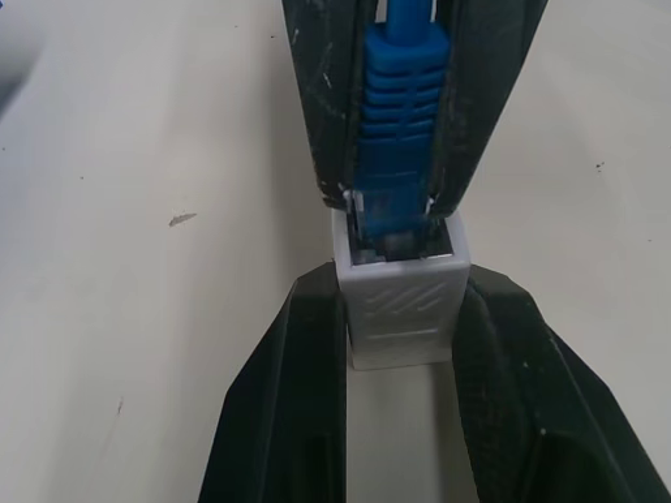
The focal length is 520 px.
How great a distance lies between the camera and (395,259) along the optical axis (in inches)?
2.99

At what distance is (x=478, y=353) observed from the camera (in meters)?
0.073

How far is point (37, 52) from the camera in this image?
0.537 feet

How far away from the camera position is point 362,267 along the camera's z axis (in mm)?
76

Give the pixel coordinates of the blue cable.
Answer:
[398, 125]

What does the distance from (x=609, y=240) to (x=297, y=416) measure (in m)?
0.083

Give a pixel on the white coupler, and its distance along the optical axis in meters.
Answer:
(403, 295), 0.079 meters

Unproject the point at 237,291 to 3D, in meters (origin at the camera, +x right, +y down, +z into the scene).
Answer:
(-0.020, 0.008, 0.109)

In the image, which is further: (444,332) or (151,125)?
(151,125)

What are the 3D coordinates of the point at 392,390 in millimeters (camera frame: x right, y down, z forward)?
(11, 26, 95)

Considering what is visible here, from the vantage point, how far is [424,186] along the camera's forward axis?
70 millimetres

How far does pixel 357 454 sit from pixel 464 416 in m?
0.022

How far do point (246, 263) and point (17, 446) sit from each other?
5.3 cm

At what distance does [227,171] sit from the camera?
0.425ft

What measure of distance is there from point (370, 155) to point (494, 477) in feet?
0.148

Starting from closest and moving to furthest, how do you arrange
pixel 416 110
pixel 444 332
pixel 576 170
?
pixel 416 110 < pixel 444 332 < pixel 576 170

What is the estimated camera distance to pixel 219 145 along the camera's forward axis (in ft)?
0.443

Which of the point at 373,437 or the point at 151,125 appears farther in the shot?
the point at 151,125

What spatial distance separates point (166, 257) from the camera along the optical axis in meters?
0.116
